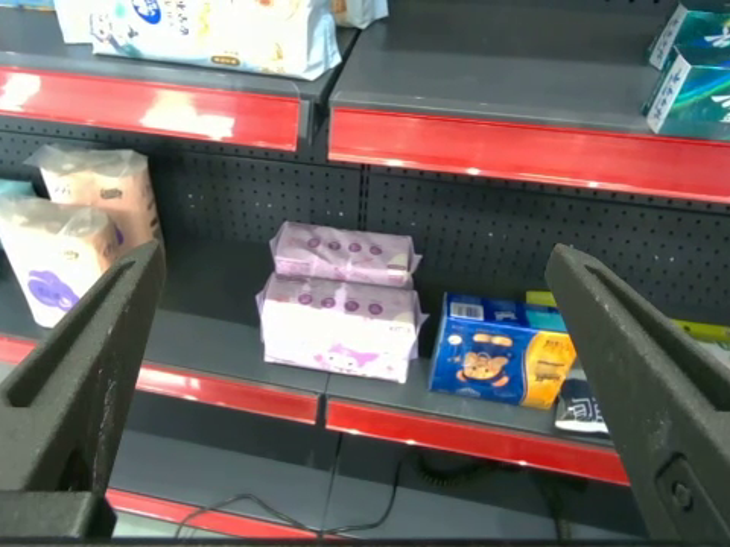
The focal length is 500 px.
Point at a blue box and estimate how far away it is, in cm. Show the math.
Position in the image: (501, 353)
Endpoints: (435, 339), (571, 363)
Size in pixels = √((571 − 435)² + (363 − 339)²) = 138 px
Actual size ≈ 16.5 cm
Depth = focal length × actual size ÷ size in pixels = 500 × 16.5 ÷ 138 = 59.8 cm
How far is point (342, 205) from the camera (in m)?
0.800
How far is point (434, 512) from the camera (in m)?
0.893
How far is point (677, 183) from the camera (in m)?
0.365
